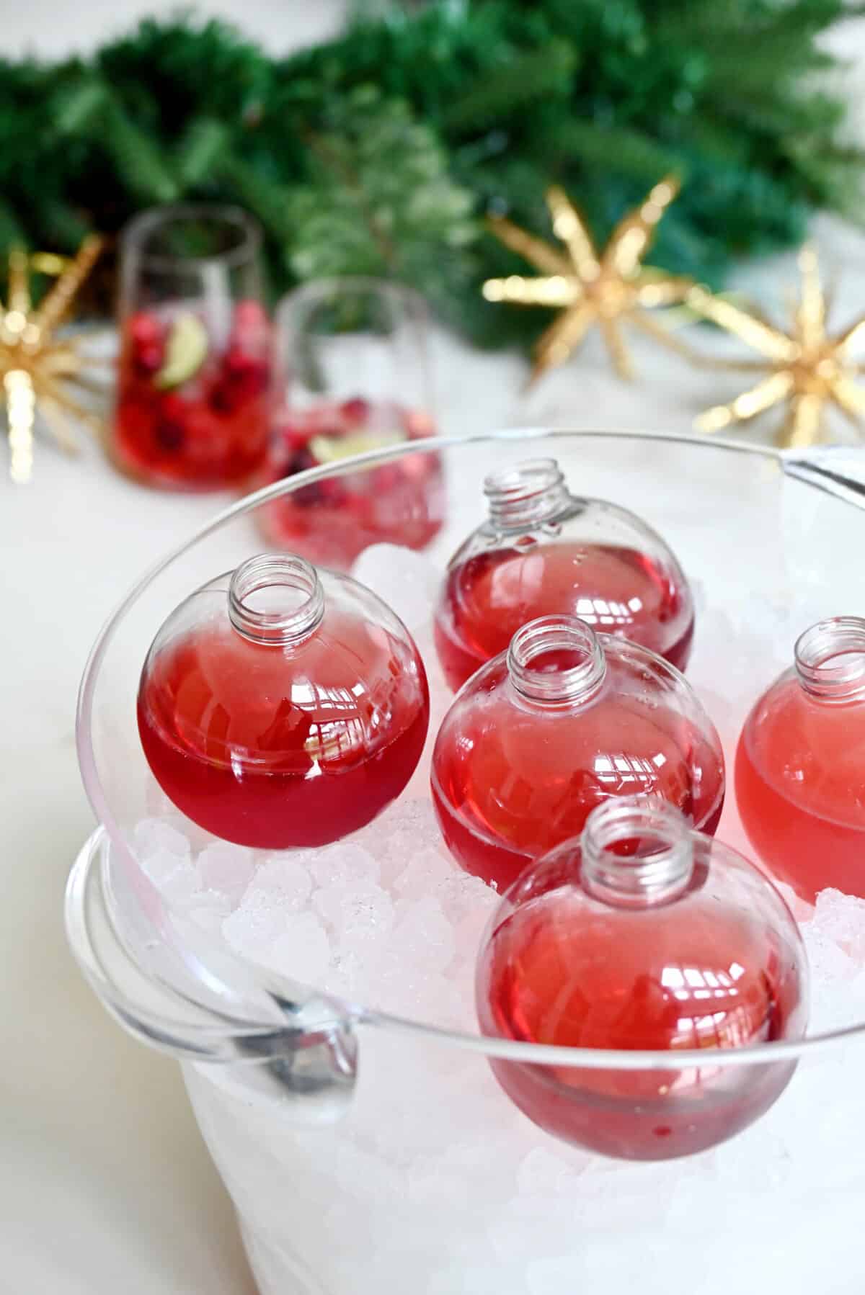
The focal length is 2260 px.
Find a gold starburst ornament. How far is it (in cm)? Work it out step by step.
Position in the image: (592, 277)
Edge pixels: (488, 301), (690, 280)
Size in the image = sqrt((690 - 488)^2 + (301 - 280)^2) = 203 px
True size: about 8.4 cm
Depth = focal length * true size / size in the image = 2260 * 8.4 / 203 = 93.5 cm
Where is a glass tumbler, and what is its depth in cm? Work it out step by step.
Position in the image: (352, 417)
Edge pixels: (347, 567), (355, 280)
Size in the image = sqrt((355 - 347)^2 + (567 - 280)^2) = 287 px
True size: about 11.4 cm
Depth = focal length * true size / size in the image = 2260 * 11.4 / 287 = 89.8 cm
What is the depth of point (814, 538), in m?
0.657
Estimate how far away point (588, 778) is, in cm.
54.7
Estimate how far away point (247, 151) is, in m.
0.983
